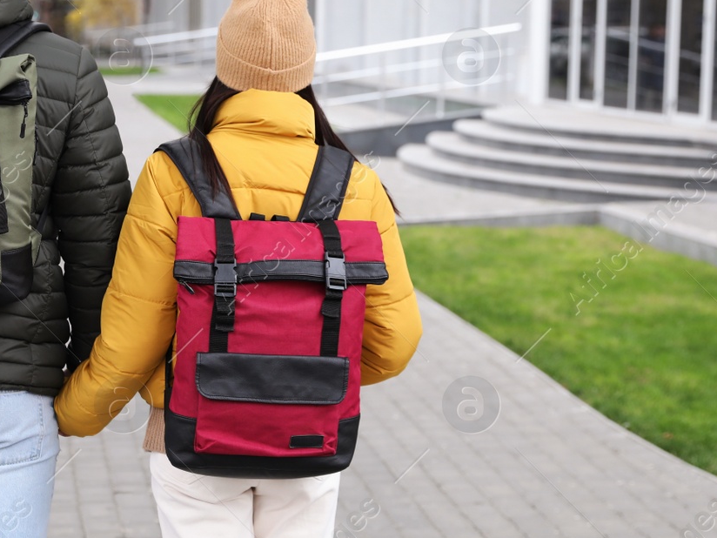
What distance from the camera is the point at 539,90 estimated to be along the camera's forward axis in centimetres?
2081

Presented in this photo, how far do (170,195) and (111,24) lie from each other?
5090cm

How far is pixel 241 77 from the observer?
2.65 metres

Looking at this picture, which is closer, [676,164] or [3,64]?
[3,64]

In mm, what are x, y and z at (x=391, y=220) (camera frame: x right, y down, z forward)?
(65, -96, 2662)

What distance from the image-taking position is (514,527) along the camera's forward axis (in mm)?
5342

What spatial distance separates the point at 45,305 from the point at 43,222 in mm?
165

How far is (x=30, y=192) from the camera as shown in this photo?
8.23 feet

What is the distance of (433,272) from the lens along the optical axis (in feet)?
35.0

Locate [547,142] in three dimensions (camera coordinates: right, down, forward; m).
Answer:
(2.13, -1.43, 15.13)

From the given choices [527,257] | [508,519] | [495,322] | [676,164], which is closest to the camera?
[508,519]

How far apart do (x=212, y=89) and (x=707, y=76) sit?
14.1 metres

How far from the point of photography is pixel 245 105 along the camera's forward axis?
262 cm

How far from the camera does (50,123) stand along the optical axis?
256 centimetres

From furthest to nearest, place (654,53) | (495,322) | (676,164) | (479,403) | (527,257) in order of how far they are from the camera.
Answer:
1. (654,53)
2. (676,164)
3. (527,257)
4. (495,322)
5. (479,403)

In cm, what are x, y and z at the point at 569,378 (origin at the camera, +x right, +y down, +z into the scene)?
(120, 62, 769)

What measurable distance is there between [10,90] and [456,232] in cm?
1018

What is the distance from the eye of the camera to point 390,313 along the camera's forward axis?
2.68 metres

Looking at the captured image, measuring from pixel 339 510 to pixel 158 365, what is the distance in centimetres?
288

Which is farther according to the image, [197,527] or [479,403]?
[479,403]

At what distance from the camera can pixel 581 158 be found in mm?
14582

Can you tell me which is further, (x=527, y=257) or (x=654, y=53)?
(x=654, y=53)

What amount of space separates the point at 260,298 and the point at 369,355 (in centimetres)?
37
